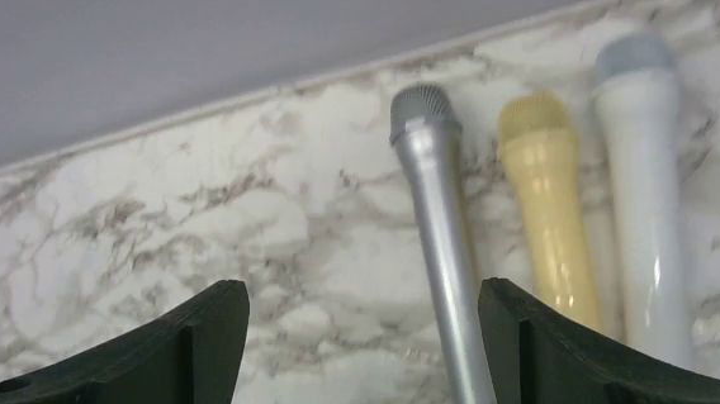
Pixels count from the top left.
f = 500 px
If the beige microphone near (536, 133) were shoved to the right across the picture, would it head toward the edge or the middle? the edge
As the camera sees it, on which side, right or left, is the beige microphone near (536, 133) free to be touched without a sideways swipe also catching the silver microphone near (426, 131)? right
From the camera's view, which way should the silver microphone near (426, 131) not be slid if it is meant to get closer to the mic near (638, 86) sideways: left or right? left
